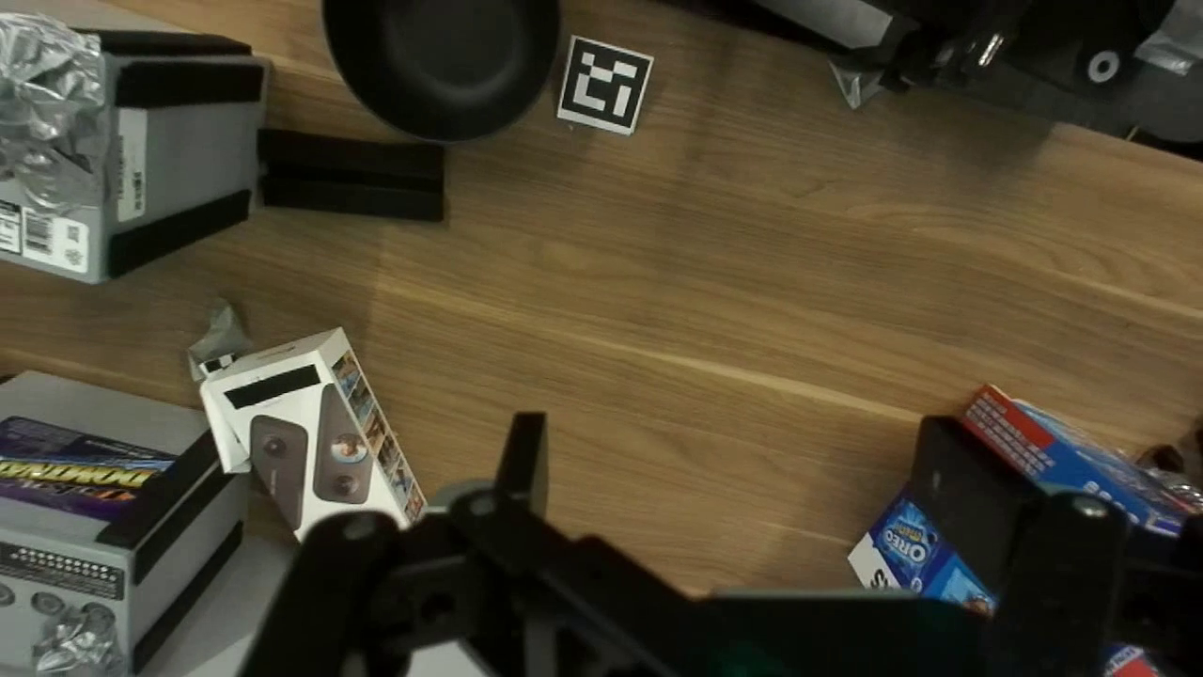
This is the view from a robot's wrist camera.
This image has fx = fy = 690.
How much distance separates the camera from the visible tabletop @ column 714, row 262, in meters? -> 0.63 meters.
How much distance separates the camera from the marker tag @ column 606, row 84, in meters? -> 0.56 meters.
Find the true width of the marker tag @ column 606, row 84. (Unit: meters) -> 0.07 meters.
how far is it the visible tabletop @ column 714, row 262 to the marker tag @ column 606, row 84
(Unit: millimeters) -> 182 millimeters.
